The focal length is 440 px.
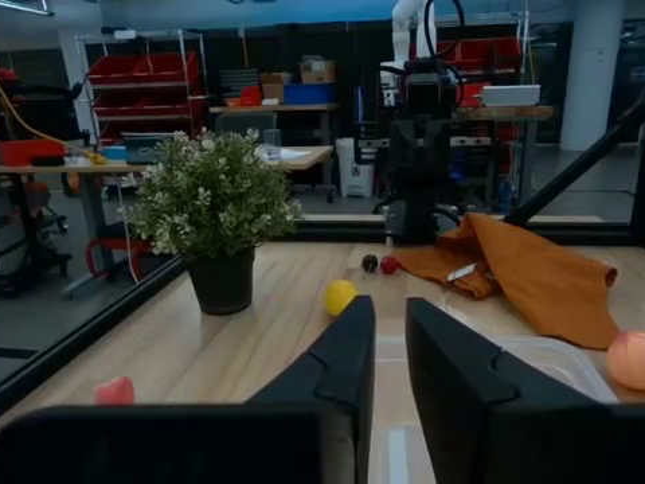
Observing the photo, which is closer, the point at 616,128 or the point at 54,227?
the point at 616,128

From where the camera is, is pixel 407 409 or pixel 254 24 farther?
pixel 254 24

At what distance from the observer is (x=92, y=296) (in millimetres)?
2786

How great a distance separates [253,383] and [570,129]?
239.16 inches

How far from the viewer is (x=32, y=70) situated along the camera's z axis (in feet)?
17.598

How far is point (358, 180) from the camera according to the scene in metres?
5.075

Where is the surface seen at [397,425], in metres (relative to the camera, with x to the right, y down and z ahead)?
(0.060, 0.147, 0.344)

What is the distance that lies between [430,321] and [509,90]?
2.612 m

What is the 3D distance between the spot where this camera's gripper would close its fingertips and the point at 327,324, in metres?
0.407

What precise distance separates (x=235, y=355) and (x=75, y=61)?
6.149m

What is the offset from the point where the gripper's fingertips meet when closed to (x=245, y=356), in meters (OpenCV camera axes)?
(-0.097, 0.099, 0.346)

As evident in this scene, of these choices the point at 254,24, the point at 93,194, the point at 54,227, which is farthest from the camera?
the point at 254,24

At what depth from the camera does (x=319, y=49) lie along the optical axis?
5.114 meters

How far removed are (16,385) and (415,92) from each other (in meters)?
0.560

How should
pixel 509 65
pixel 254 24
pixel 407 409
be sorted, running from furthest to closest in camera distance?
pixel 254 24 > pixel 509 65 > pixel 407 409

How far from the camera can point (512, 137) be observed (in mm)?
3577

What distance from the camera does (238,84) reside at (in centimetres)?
533.6

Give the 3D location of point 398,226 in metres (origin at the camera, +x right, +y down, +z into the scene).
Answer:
(0.134, -0.027, 0.759)

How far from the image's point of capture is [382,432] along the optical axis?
0.339 metres

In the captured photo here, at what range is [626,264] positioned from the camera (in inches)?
24.46

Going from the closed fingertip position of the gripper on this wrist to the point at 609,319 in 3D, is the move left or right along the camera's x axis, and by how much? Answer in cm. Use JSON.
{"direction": "right", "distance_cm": 30.5}

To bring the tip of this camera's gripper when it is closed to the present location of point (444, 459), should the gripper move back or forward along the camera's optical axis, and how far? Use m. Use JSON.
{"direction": "back", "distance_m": 0.031}

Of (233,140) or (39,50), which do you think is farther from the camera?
(39,50)

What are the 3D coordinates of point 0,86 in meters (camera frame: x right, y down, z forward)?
(-1.841, -0.890, 2.607)

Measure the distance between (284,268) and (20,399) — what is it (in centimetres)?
36.3

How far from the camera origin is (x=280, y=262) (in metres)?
0.711

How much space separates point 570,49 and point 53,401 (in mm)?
6235
